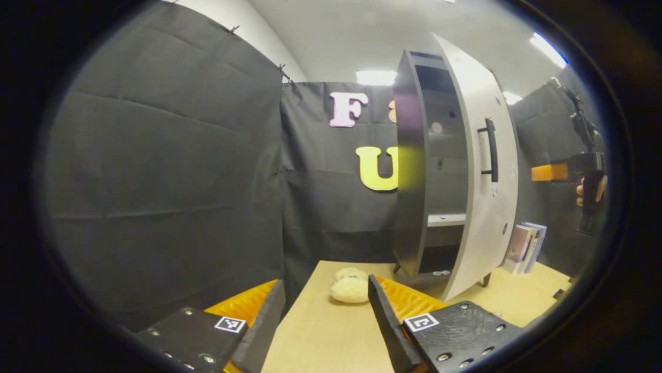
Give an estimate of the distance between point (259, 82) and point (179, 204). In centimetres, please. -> ~101.1 cm
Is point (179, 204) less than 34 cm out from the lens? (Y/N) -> N
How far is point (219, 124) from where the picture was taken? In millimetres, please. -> ~741 mm
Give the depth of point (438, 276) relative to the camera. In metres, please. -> ~0.482 m
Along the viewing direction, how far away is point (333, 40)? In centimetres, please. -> ~202.0 cm
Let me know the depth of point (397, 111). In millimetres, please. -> ~799 mm
